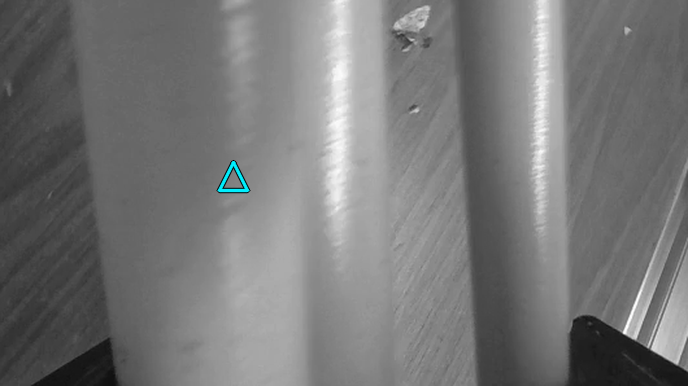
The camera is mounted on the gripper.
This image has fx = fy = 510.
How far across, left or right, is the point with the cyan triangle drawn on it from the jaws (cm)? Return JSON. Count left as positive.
{"left_cm": 1.7}
